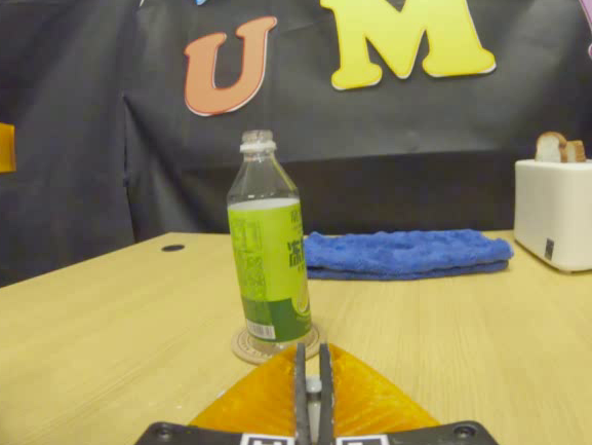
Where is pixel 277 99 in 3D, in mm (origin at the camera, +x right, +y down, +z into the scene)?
(-45, -314, 697)

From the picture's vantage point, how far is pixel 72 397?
0.184 m

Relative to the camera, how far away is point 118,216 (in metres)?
0.892

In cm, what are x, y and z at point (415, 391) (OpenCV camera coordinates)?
(8.0, 13.4, 19.2)

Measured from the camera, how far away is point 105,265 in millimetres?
580

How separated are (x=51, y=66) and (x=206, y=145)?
628mm

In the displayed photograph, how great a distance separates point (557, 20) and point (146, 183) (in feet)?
3.692

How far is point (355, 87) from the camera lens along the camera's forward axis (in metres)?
0.615

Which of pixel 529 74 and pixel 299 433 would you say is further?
pixel 529 74

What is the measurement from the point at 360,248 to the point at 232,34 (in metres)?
0.716

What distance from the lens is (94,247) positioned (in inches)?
32.91

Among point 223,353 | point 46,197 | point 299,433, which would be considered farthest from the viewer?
point 46,197

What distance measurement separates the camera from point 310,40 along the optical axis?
647 mm

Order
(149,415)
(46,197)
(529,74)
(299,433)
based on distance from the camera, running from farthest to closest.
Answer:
(46,197)
(529,74)
(149,415)
(299,433)

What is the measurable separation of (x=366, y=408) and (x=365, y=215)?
0.578 meters

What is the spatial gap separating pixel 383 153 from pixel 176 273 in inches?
17.55

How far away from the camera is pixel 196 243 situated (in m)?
0.734

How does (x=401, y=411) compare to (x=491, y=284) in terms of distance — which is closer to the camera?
(x=401, y=411)

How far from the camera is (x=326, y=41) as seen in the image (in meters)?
0.629

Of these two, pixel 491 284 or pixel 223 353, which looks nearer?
pixel 223 353

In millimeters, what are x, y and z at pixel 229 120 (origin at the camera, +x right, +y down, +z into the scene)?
(-165, -277, 756)

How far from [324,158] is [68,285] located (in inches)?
22.23

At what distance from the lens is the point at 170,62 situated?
83.2 centimetres
